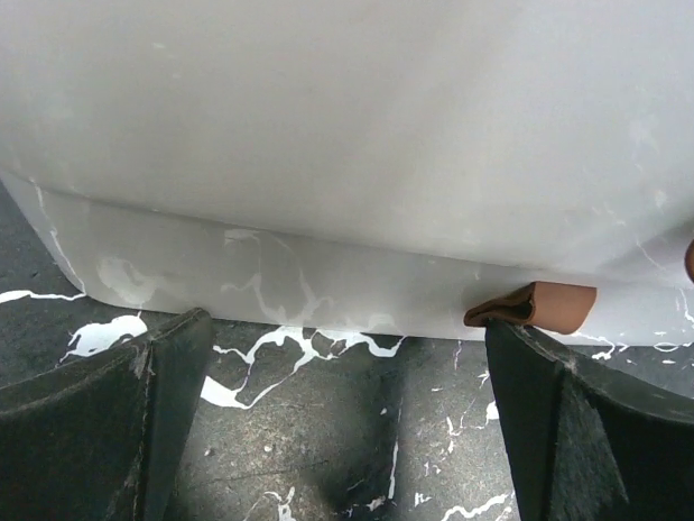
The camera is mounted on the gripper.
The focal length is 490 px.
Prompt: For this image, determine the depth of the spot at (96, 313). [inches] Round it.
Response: I'd estimate 6in.

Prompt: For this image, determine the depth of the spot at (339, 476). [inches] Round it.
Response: I'd estimate 6in.

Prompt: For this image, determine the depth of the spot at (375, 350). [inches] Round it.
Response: I'd estimate 7in.

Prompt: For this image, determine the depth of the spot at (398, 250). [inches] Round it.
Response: I'd estimate 4in.

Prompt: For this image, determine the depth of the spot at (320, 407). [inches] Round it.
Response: I'd estimate 6in.

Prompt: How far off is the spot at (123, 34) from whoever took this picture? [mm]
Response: About 64mm from the camera.

